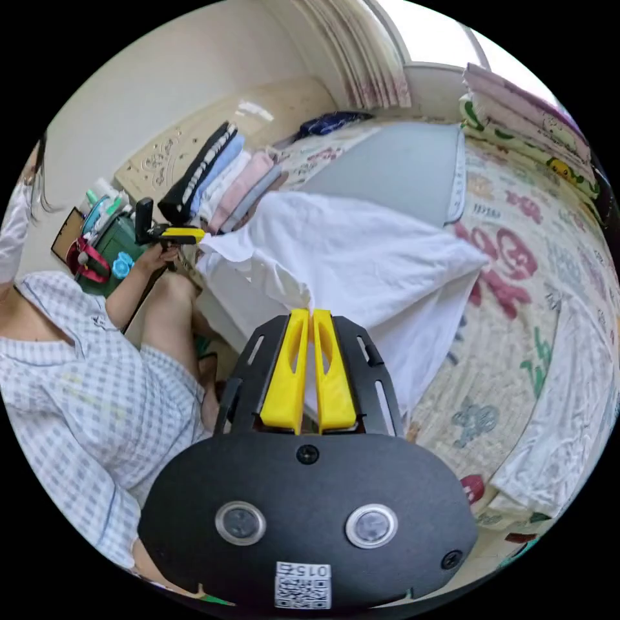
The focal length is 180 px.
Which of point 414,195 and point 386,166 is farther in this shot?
point 386,166

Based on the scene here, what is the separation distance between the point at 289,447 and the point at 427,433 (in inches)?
10.51

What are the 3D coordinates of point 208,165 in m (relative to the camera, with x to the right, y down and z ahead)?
(-0.347, -0.509, 0.435)

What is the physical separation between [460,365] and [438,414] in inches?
3.15

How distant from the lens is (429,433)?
0.644 feet

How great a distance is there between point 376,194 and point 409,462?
0.565m

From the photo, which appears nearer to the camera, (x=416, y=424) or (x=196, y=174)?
(x=416, y=424)

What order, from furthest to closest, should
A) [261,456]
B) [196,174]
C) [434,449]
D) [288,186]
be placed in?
[288,186], [196,174], [434,449], [261,456]

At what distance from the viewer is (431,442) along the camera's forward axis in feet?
0.623

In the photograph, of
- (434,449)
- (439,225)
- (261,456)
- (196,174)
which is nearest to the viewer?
(261,456)

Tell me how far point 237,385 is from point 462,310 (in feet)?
1.064

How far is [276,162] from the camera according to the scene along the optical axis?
0.925m

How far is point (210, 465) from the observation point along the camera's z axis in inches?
1.51

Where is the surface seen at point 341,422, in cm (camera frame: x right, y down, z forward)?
(1.1, 3.9, 5.9)

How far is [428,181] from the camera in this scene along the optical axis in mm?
388

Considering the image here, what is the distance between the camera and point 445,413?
19.7 cm

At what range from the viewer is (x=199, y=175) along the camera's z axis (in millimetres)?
429

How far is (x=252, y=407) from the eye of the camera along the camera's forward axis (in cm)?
6.2

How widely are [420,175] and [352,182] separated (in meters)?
0.224

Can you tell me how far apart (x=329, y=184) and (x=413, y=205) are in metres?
0.307

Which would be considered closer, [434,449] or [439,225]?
[434,449]

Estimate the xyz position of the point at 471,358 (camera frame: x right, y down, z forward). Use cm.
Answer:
(24.5, 6.6, 20.7)

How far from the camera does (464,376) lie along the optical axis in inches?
8.00
